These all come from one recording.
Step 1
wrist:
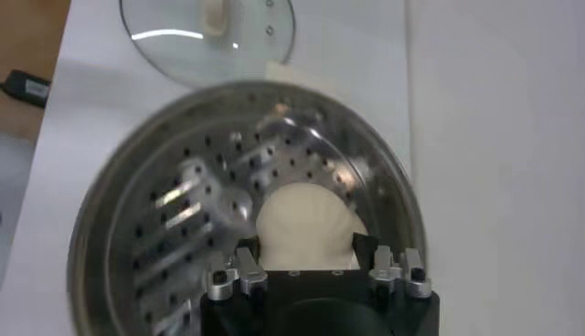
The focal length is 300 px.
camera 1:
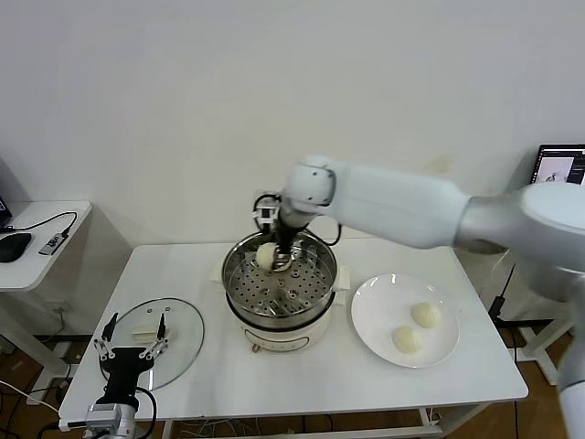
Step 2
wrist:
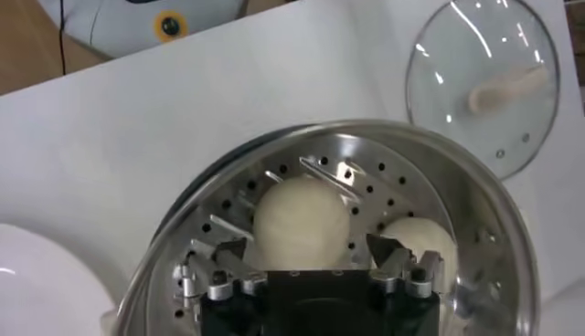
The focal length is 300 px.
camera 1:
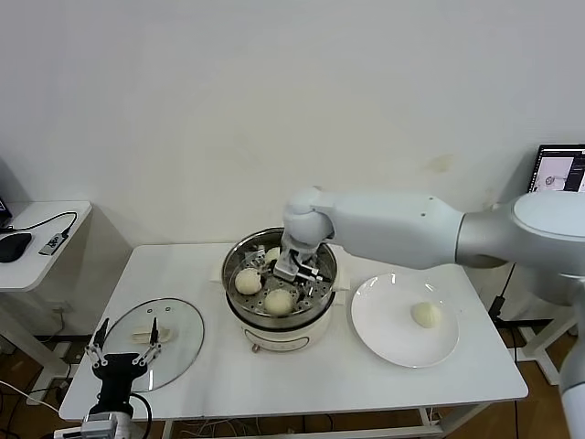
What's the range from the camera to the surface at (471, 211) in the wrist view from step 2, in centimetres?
25.5

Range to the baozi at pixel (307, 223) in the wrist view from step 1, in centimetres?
23.8

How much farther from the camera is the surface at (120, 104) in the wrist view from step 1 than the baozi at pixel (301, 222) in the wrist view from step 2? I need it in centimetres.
20.6

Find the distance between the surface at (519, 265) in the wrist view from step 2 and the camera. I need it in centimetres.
23.1

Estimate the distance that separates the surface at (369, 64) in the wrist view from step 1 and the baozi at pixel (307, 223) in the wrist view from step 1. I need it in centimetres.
45.2

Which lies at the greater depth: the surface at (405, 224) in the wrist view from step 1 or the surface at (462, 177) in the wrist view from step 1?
surface at (462, 177) in the wrist view from step 1

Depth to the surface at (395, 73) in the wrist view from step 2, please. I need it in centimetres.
42.4

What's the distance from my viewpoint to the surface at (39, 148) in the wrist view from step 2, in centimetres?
32.3

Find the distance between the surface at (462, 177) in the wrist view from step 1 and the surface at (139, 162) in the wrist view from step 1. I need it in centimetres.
49.0

